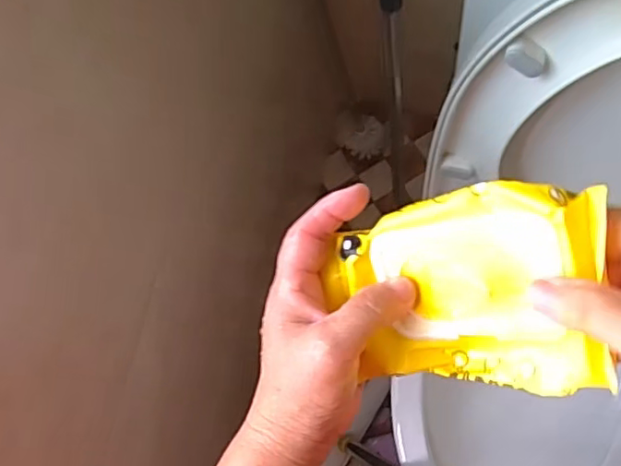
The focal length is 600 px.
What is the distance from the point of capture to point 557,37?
49.9 centimetres

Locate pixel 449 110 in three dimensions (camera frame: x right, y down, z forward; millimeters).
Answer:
(141, -120, 597)

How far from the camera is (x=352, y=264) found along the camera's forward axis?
31.4 centimetres

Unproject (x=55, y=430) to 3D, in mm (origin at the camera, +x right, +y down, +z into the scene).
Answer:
(-230, 184, 563)

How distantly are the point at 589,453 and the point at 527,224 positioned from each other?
2.042 ft

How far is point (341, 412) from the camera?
11.85 inches

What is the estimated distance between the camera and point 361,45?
3.459 feet

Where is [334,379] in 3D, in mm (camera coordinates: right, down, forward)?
(13, 72, 287)

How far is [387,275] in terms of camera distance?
1.026 ft

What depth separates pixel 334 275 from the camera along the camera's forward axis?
1.065 feet

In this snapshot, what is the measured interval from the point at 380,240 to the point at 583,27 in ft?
0.994

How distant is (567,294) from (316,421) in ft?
0.448

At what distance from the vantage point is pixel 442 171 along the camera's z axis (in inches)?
27.50

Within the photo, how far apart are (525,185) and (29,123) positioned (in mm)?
392

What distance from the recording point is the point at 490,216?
0.275 m

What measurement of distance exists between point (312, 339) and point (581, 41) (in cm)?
36.4

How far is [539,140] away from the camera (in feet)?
2.140
